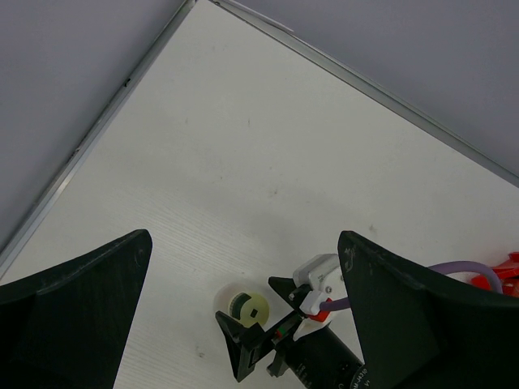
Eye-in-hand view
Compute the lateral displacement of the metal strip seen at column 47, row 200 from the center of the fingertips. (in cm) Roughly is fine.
Left by 30 cm.
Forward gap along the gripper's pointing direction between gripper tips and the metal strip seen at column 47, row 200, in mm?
204 mm.
